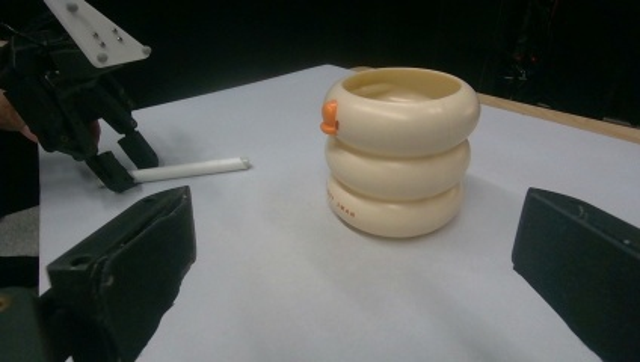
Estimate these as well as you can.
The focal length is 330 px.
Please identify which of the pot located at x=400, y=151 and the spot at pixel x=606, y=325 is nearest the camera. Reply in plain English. Comparing how far the pot located at x=400, y=151 and the spot at pixel x=606, y=325 are from the camera, the nearer is the spot at pixel x=606, y=325.
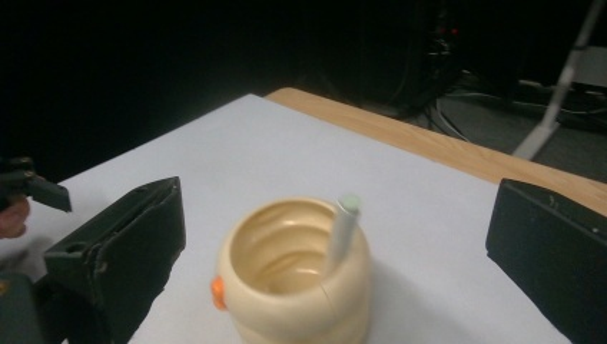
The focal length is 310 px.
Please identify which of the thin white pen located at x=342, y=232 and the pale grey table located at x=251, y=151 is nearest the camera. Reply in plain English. Comparing how far the thin white pen located at x=342, y=232 and the pale grey table located at x=251, y=151 are from the camera, the nearer is the thin white pen.
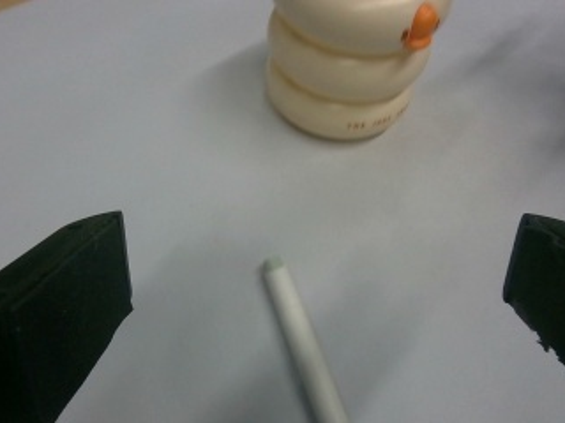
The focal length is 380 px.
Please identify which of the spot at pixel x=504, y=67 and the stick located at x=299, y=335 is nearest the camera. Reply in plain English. Comparing how far the spot at pixel x=504, y=67 and the stick located at x=299, y=335 are from the camera, the nearer is the stick located at x=299, y=335.
